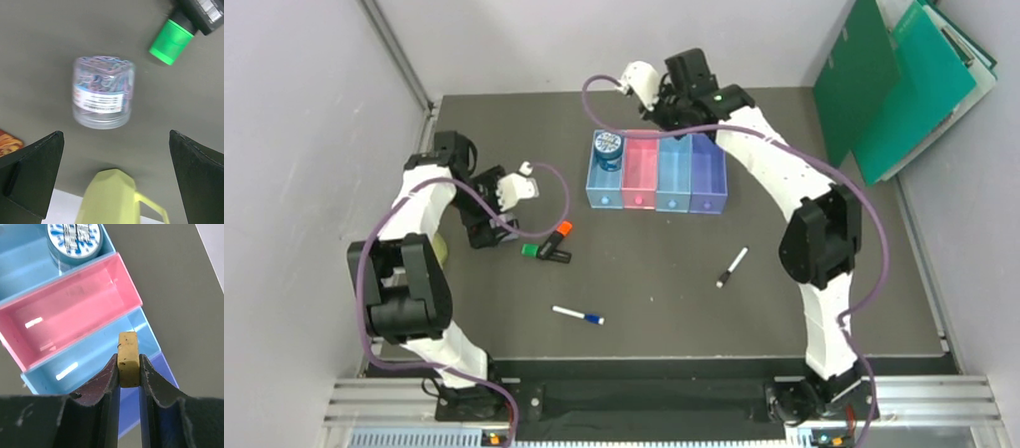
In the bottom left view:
Between the blue tape roll at pixel [73, 233] and the tan eraser at pixel [127, 354], the more distant from the lens is the blue tape roll.
The physical width of the tan eraser at pixel [127, 354] comes out to 0.5 inches.
The estimated distance from the tan eraser at pixel [127, 354] to the blue tape roll at pixel [73, 233] is 6.8 inches.
